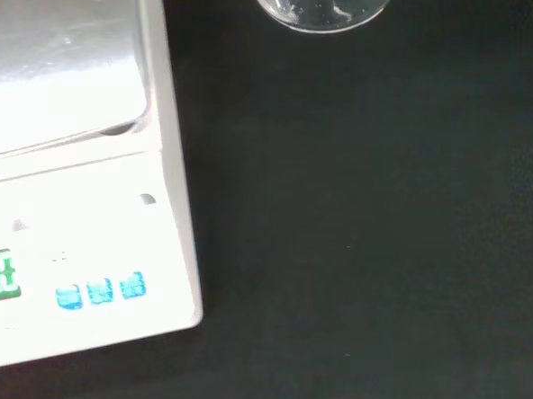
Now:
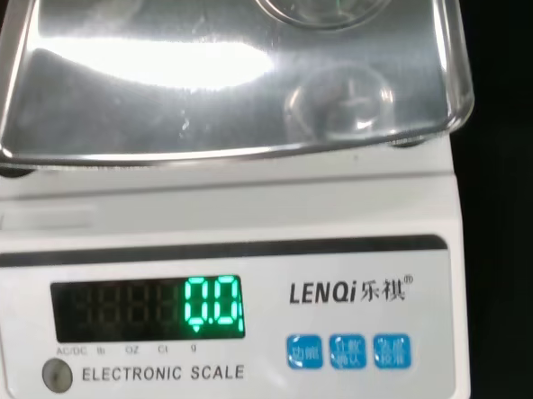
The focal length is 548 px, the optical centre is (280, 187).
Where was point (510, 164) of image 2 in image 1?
[235, 145]
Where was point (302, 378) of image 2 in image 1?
[70, 316]
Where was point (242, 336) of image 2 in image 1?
[19, 294]
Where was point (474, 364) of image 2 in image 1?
[210, 289]
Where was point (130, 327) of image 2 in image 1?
out of view
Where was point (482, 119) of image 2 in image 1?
[215, 115]
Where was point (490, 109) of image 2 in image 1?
[221, 107]
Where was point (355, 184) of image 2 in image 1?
[91, 169]
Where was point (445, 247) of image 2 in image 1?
[156, 203]
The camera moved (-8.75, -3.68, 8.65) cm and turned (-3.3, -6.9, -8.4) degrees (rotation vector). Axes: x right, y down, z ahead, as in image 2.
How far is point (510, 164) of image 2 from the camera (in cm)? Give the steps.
Match in image 1: (235, 145)
Lens distortion: small
Corrected for the turn = (235, 145) rotated by (3.3, 6.9, 8.4) degrees = (310, 112)
Parallax in x = 310 − 510 = -200 px
Pixels from centre = 310 − 280 = 30 px
Depth = (focal length × move right − pixels from centre × move ahead) / parallax = (548 × (-8.75) − 30 × 8.65) / (-200) = (-4795 − 259.5) / (-200) = -5054.5 / (-200) = 25.3 cm
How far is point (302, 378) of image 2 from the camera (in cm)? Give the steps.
Match in image 1: (70, 316)
Lens distortion: small
Corrected for the turn = (70, 316) rotated by (3.3, 6.9, 8.4) degrees = (131, 253)
Parallax in x = 131 − 302 = -171 px
Pixels from centre = 131 − 280 = -149 px
Depth = (focal length × move right − pixels from centre × move ahead) / parallax = (548 × (-8.75) − (-149) × 8.65) / (-171) = (-4795 − (-1288.85)) / (-171) = -3506.15 / (-171) = 20.5 cm
